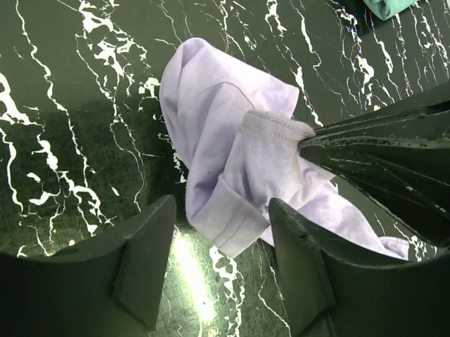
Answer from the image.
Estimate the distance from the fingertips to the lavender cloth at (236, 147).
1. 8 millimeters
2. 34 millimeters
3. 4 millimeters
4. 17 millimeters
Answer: 2
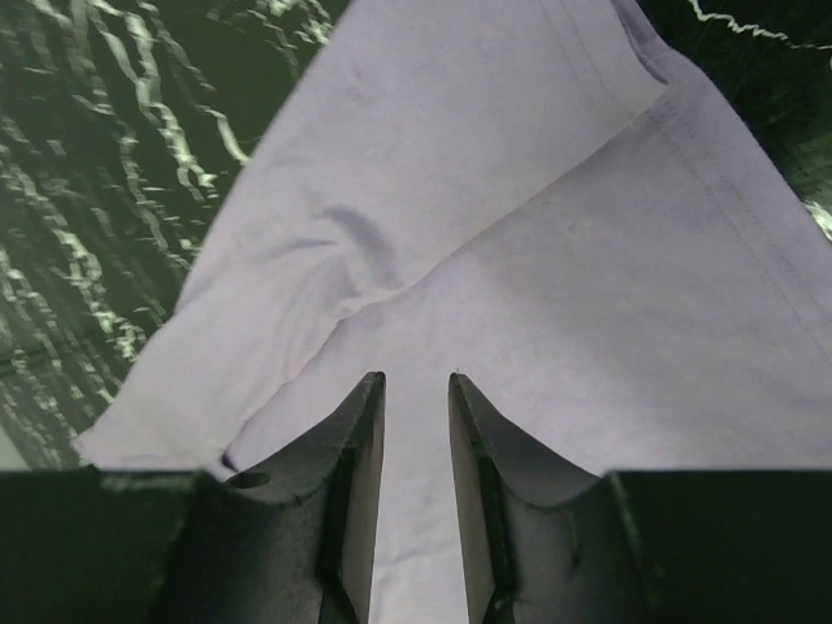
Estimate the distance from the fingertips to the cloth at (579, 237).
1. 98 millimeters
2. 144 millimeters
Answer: 1
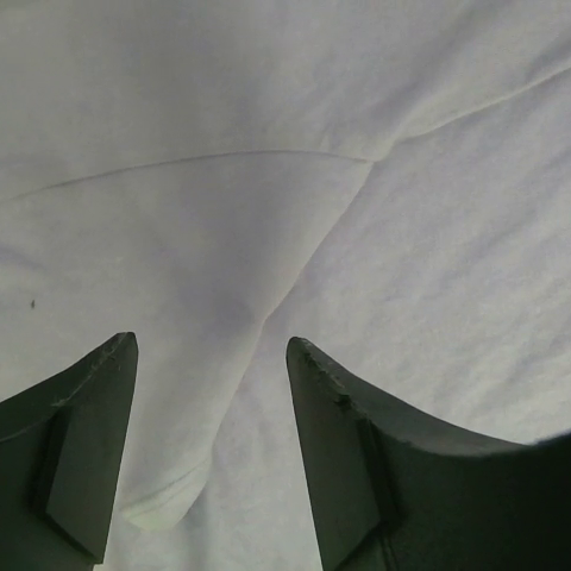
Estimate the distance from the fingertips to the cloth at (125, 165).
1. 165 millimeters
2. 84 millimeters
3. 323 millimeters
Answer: 2
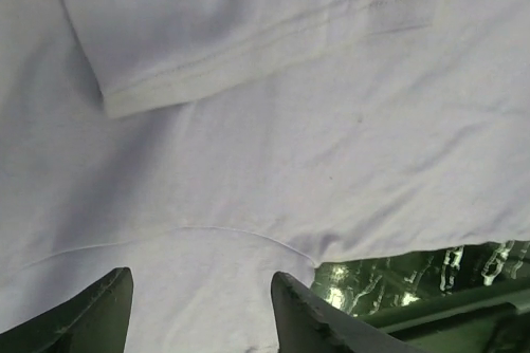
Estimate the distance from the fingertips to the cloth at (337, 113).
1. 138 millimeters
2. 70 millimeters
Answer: 1
